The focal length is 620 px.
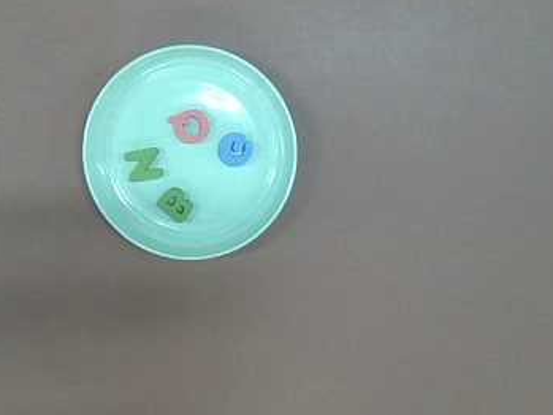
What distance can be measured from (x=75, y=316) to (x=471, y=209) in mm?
404

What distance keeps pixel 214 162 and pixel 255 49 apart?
11.2 centimetres

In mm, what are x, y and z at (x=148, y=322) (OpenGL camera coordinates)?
(-130, -116, -607)

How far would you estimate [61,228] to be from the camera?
58.8 cm

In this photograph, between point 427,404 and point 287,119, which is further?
point 427,404

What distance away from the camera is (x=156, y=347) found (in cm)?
61.2

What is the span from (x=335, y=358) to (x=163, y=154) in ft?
0.873

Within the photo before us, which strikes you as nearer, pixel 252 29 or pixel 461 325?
pixel 252 29

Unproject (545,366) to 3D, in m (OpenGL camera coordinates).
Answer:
(0.270, -0.161, -0.638)

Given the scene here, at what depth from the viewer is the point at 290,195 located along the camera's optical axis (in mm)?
597

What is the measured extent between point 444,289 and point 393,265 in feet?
0.185

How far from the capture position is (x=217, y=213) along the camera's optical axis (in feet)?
1.940

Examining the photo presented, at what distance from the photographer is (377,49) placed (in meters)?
0.581

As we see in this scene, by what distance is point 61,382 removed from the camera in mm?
611

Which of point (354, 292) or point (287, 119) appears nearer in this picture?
point (287, 119)

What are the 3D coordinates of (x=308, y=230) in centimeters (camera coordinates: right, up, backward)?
(3.0, -2.3, -60.3)

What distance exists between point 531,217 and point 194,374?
36.7 cm

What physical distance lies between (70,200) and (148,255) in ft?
0.306

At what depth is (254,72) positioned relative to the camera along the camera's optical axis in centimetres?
55.8

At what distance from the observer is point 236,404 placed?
62.5 centimetres

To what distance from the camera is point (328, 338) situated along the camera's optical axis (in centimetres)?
62.0
